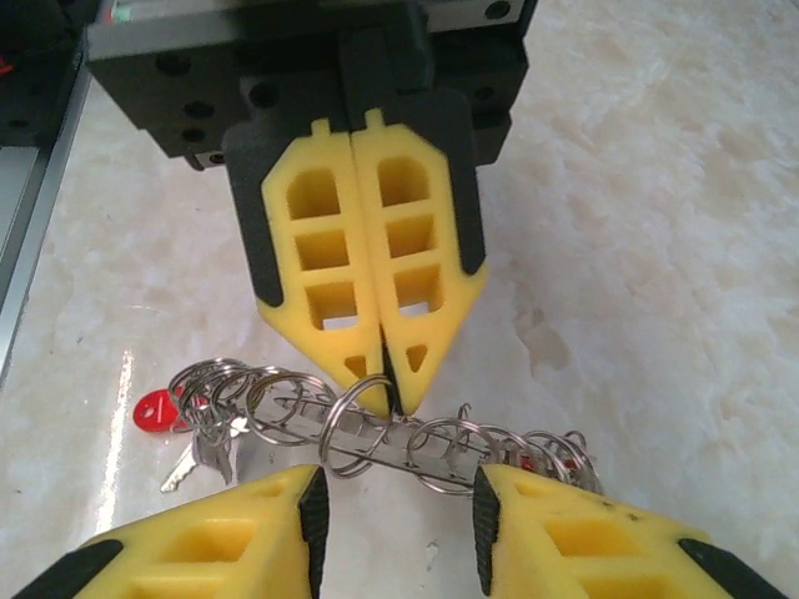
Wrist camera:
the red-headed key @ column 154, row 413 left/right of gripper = Left.
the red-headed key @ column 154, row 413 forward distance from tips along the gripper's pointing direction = 0.115 meters.
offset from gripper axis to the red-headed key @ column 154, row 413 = Left 0.115 meters, down 0.073 meters.
